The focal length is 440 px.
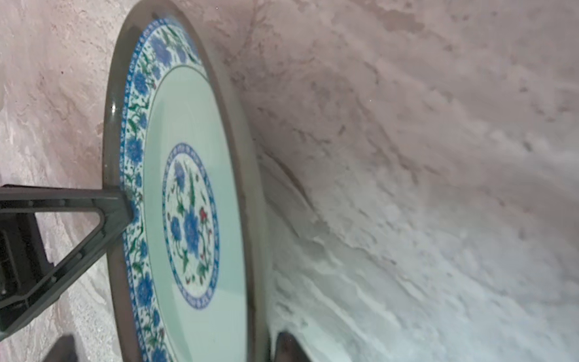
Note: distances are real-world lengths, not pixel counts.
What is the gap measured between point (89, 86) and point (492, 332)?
0.213 meters

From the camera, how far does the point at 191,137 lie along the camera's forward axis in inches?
6.27

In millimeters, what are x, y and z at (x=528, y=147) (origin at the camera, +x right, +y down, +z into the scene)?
(48, -8, 109)

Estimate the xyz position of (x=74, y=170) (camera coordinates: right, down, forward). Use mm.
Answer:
(-142, -5, 271)

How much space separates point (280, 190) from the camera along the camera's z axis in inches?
6.14

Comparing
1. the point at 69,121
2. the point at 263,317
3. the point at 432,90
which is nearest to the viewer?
the point at 263,317

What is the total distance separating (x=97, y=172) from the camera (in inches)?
9.79

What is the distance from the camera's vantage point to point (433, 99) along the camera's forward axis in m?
0.118

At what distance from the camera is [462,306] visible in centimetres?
12.6

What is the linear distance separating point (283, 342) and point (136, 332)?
0.441ft

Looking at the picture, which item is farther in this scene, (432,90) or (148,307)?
(148,307)

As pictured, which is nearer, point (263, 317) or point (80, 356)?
point (263, 317)

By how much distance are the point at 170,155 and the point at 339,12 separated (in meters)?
0.085

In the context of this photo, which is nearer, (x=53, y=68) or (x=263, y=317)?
(x=263, y=317)

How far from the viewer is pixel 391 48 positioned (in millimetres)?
122

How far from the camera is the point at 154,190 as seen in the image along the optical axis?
0.620ft

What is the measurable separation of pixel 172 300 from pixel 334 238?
0.260ft

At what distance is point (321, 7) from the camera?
0.434 ft

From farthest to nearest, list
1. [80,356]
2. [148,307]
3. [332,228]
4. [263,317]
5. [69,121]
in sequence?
[80,356]
[69,121]
[148,307]
[332,228]
[263,317]

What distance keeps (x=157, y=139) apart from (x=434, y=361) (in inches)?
4.58

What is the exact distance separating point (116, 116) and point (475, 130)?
0.146 metres

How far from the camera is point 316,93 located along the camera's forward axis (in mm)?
139

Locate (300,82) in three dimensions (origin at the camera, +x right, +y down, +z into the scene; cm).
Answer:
(0.3, -2.9, 14.2)
